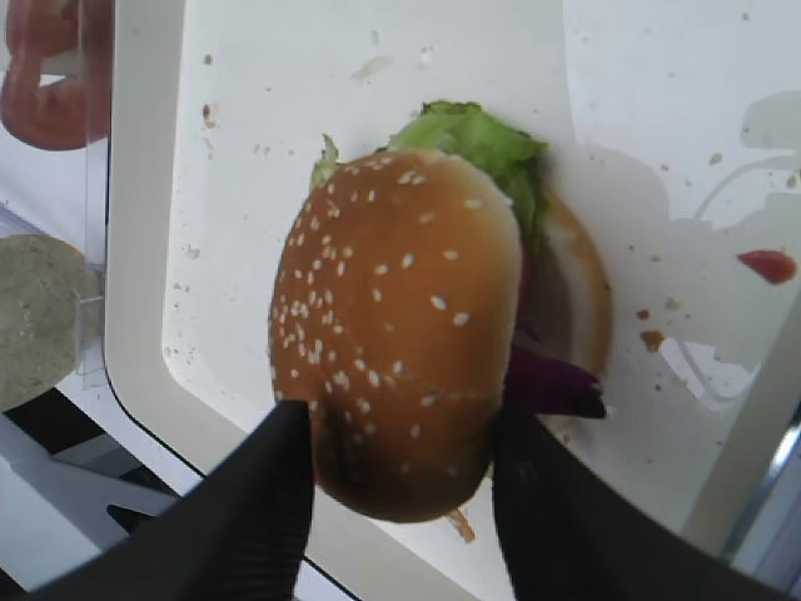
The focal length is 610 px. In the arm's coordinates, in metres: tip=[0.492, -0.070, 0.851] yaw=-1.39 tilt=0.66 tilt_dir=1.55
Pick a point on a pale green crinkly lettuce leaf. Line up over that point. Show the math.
Pale green crinkly lettuce leaf: at (457, 128)
Where the gripper would land: (403, 450)
Offset right in the image: about -0.029 m (measured parallel to the ground, though from here the point appears right of the landing spot)
Offset up in the image: about 0.060 m
Image right, in the arm's axes = (cos(yaw), sin(yaw)) = (cos(-1.39), sin(-1.39)) = (0.180, -0.984)
Image up, in the arm's axes = (-sin(yaw), cos(yaw)) = (0.984, 0.180)
Move = offset right * image right + offset up * image up = -0.029 * (0.180, -0.984) + 0.060 * (0.984, 0.180) = (0.054, 0.039) m
New position = tip + move = (0.492, -0.070) + (0.054, 0.039) = (0.546, -0.031) m
Distance to move = sqrt(0.054^2 + 0.039^2) = 0.067 m
Lined up before the move (within 0.02 m)? 0.067 >= 0.02, so no
